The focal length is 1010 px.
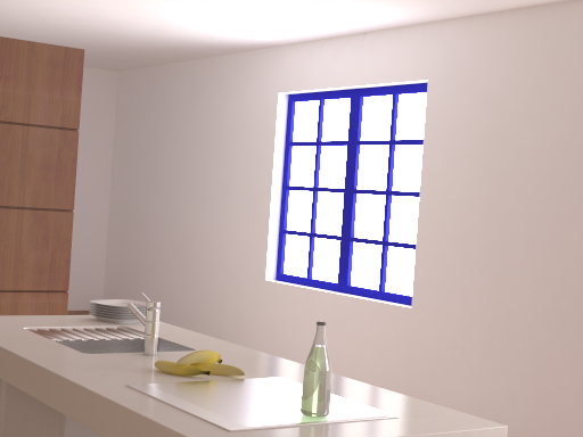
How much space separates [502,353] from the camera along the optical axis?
563cm

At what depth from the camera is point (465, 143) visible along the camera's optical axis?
597 cm

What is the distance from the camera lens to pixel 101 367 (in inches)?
117

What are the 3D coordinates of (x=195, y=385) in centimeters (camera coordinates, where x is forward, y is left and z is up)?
(277, 26, -46)

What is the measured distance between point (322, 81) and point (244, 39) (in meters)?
0.72

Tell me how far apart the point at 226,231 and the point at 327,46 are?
1.88m

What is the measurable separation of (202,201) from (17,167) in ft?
12.4

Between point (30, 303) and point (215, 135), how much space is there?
3.76 metres

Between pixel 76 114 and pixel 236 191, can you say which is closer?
pixel 76 114

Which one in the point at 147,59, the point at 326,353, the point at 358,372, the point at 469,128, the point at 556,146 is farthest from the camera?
the point at 147,59

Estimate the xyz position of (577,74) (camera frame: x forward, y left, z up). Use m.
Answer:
(5.28, -1.51, 0.76)

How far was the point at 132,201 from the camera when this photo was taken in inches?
384

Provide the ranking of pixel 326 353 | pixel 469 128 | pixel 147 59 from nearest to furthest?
pixel 326 353 < pixel 469 128 < pixel 147 59

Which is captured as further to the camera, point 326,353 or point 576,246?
point 576,246

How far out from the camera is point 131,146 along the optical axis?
9.84 meters

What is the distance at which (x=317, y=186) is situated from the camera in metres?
7.40

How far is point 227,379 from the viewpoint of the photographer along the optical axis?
291 centimetres

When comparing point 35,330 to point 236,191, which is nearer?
point 35,330

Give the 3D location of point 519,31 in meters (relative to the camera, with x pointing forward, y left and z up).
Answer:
(5.64, -1.29, 1.05)

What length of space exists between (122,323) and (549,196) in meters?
2.55

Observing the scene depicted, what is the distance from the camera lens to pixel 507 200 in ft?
18.6

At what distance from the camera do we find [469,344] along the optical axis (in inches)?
230

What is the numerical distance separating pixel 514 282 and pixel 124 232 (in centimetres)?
516
